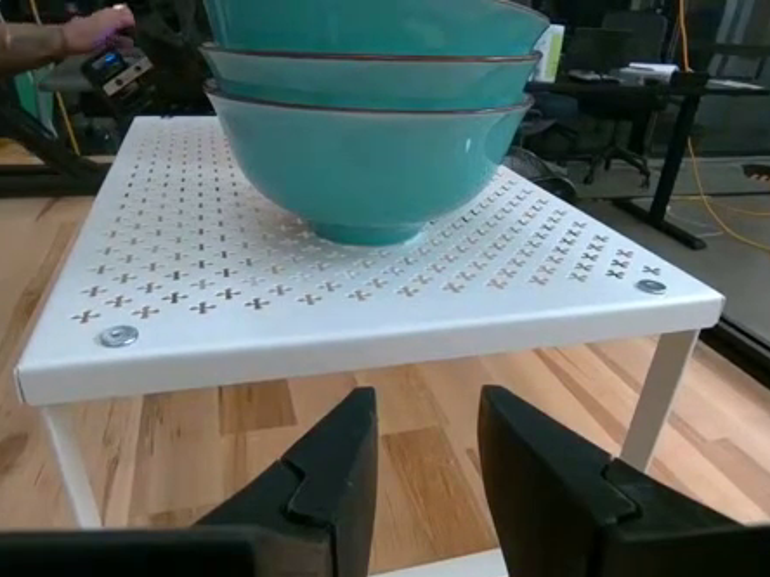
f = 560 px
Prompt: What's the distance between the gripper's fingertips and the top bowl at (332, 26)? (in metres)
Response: Around 0.110 metres, I'd say.

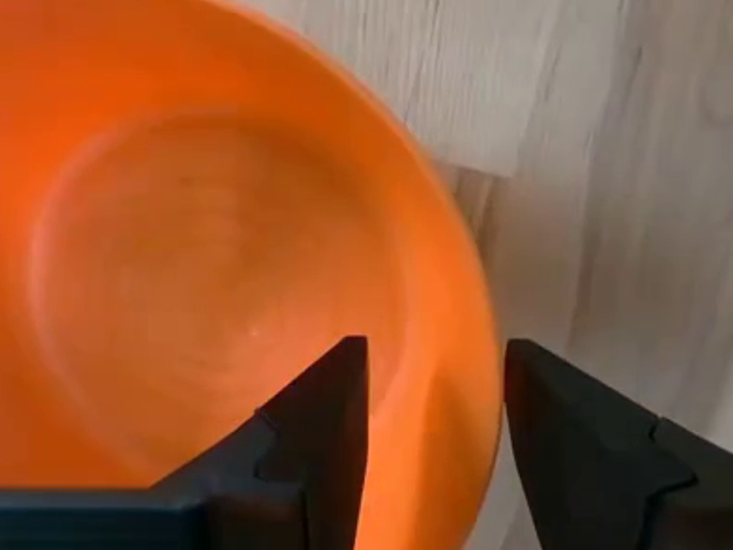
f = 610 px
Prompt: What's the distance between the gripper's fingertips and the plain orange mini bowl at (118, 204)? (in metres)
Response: Around 0.080 metres, I'd say.

